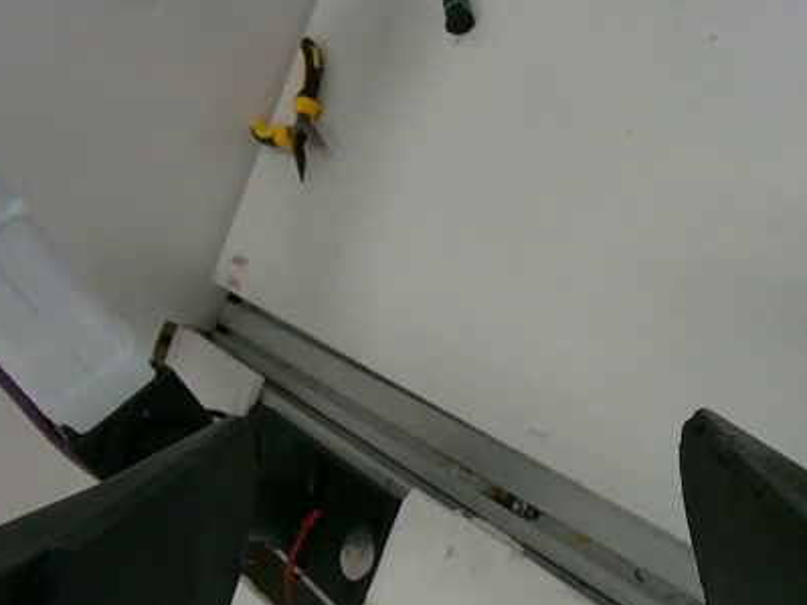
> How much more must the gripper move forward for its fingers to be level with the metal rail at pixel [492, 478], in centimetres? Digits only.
12.4
